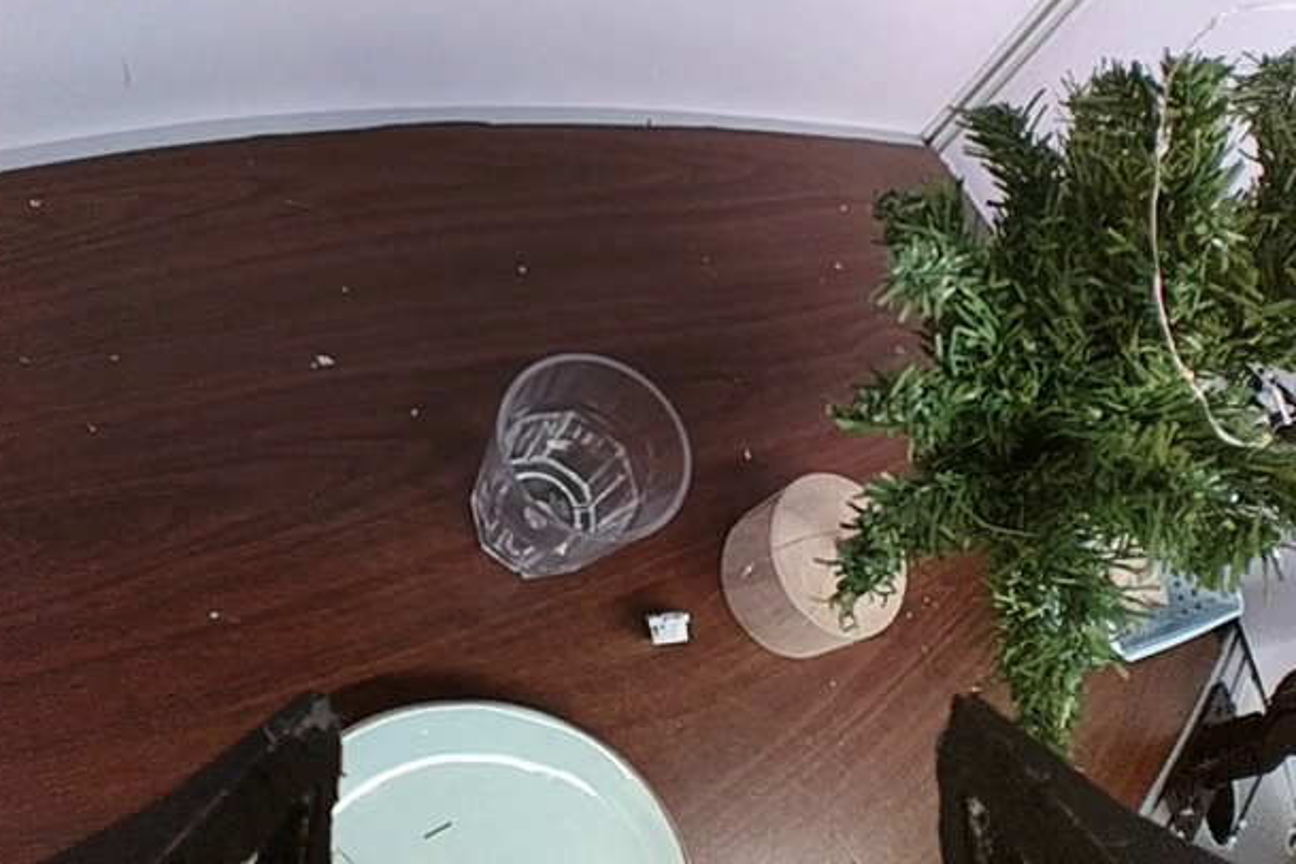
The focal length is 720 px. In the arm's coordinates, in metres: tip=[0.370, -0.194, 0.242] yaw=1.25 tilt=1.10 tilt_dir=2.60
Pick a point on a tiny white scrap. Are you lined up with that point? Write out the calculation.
Tiny white scrap: at (669, 628)
Spot straight below the gripper: (431, 786)
Offset right in the image ≈ 0.103 m
Offset up in the image ≈ 0.083 m
Image right, in the arm's axes = (cos(yaw), sin(yaw)) = (cos(1.25), sin(1.25)) = (0.315, 0.949)
Image up, in the arm's axes = (-sin(yaw), cos(yaw)) = (-0.949, 0.315)
Move = offset right × image right + offset up × image up = 0.103 × (0.315, 0.949) + 0.083 × (-0.949, 0.315) = (-0.046, 0.124) m
New position = tip + move = (0.370, -0.194) + (-0.046, 0.124) = (0.324, -0.070) m
Length of the move = √((-0.046)² + 0.124²) = 0.132 m
Lined up (within 0.02 m)? 0.132 ≥ 0.02, so no
